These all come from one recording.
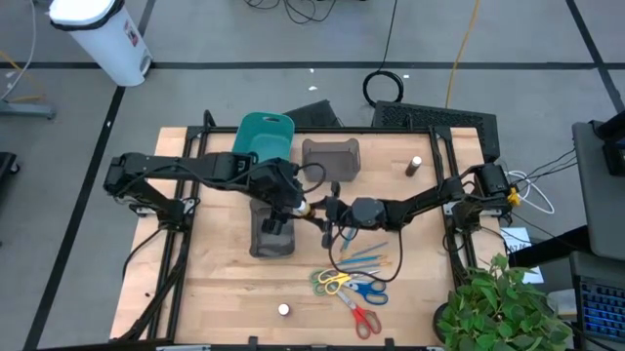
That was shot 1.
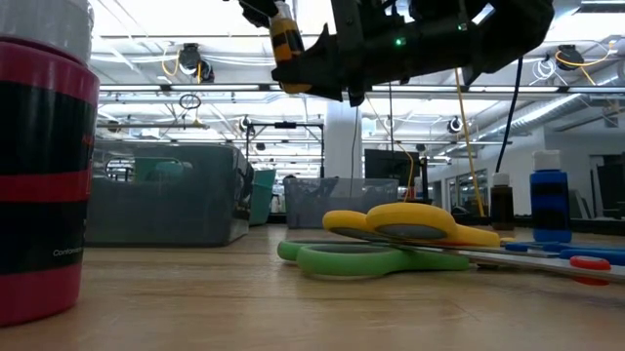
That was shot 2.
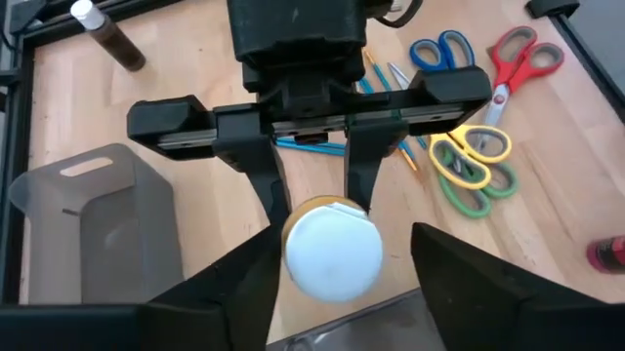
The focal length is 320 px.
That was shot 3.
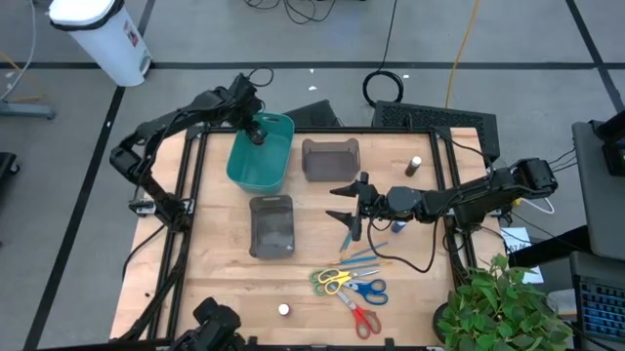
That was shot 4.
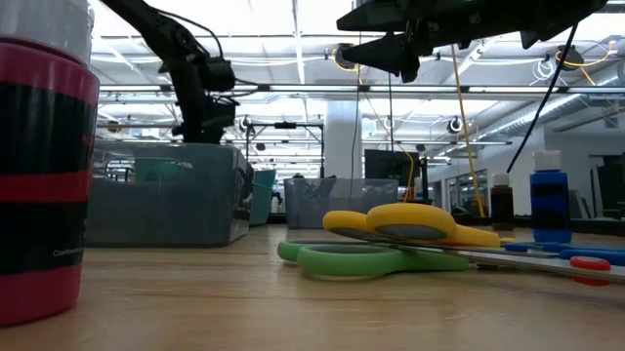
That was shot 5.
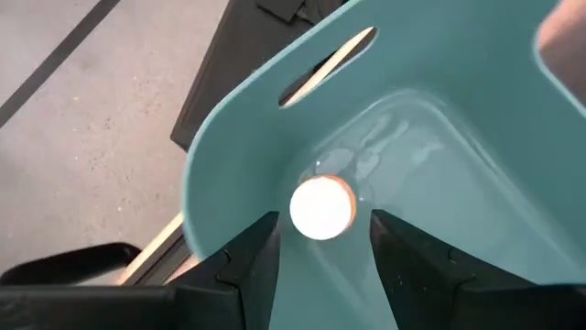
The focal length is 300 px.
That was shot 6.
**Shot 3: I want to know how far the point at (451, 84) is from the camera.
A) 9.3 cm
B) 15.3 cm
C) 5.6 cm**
B) 15.3 cm

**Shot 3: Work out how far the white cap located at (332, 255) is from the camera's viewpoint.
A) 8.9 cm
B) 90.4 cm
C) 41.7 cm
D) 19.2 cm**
A) 8.9 cm

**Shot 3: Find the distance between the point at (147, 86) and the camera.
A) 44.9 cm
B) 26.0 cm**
A) 44.9 cm

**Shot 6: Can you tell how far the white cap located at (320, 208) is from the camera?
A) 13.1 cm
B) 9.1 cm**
A) 13.1 cm

